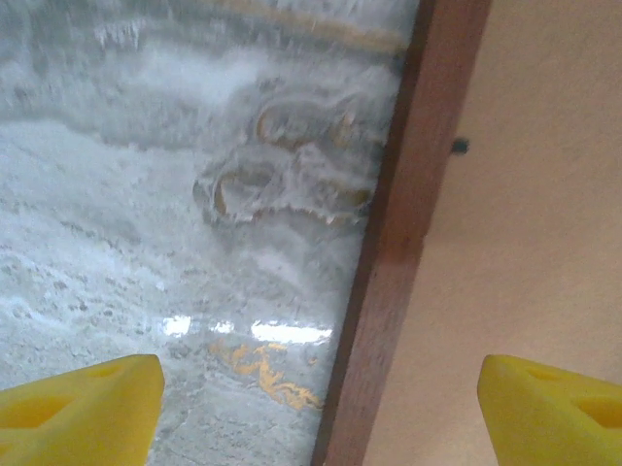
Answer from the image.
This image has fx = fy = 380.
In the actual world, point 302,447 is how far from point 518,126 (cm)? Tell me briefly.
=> The vector from point 302,447 to point 518,126 has a length of 14.5 cm.
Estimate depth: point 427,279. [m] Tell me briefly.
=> The range from the camera to point 427,279 is 0.138 m.
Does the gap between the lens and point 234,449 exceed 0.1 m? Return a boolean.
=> True
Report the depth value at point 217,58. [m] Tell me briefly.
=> In camera coordinates, point 217,58 has a depth of 0.111 m.
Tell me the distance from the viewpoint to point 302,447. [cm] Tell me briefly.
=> Point 302,447 lies at roughly 15.4 cm from the camera.
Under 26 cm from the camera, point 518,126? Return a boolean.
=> True
